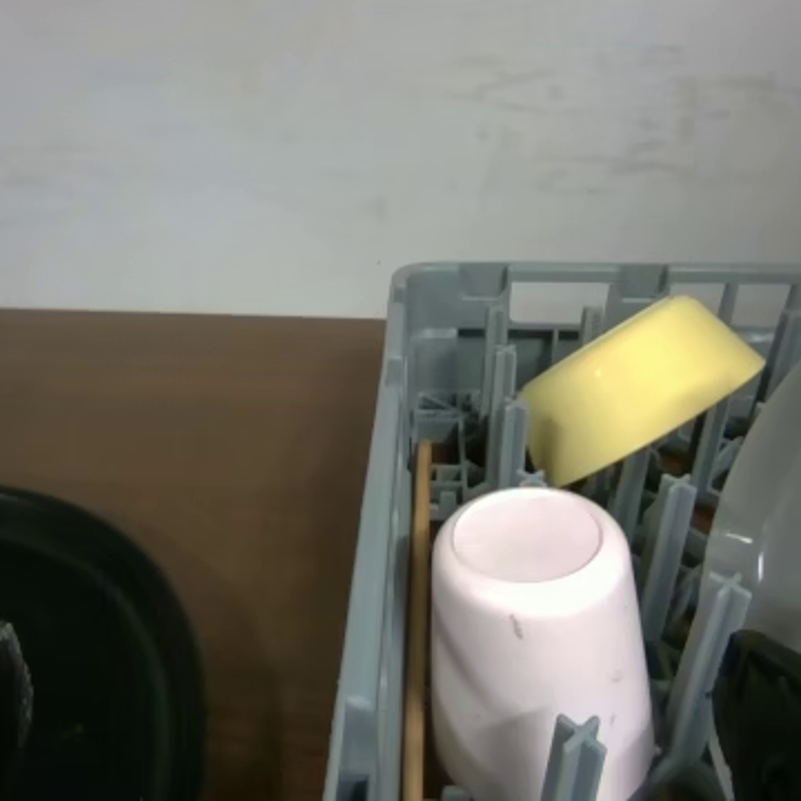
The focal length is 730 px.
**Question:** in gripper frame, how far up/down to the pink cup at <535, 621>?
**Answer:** Down 6.8 cm

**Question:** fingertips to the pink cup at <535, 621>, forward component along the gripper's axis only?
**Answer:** About 8.4 cm

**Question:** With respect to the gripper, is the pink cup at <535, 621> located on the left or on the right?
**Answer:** Right

